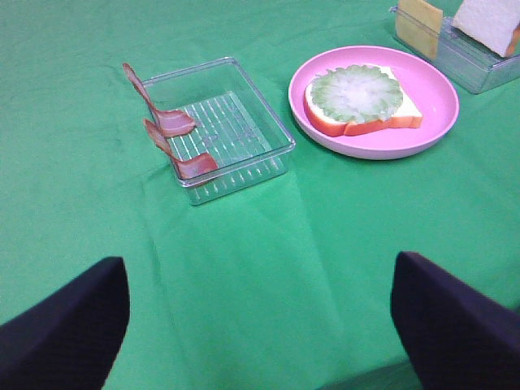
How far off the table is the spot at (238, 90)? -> It's 1.5 cm up.
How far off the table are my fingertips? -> The drop is 24.5 cm.
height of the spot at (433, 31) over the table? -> Its height is 4.9 cm.
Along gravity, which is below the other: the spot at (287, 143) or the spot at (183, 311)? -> The spot at (183, 311) is lower.
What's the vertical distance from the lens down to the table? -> The camera is at 35.7 cm.
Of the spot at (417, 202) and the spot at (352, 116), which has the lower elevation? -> It's the spot at (417, 202).
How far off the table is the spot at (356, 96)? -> It's 2.9 cm up.
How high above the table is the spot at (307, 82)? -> It's 1.8 cm up.
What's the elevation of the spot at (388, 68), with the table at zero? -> It's 2.6 cm up.
